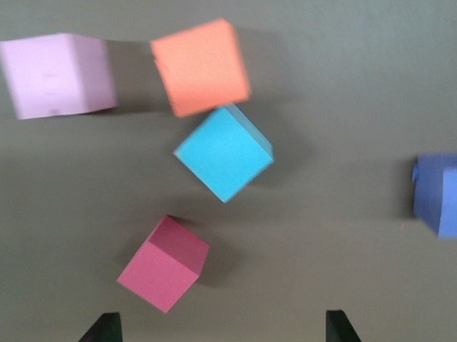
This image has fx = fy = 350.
Let me know whether the purple block at <57, 73> exceeds 36 millimeters in width. yes
To grasp the reddish-pink cube at <167, 264>, what opening width is needed (mm)? Close to 60 millimeters.
The purple block at <57, 73> and the light blue cube at <226, 151>: distance (mm)? roughly 150 millimeters
Check the length of the purple block at <57, 73>. Use mm. 86 millimeters end to end.
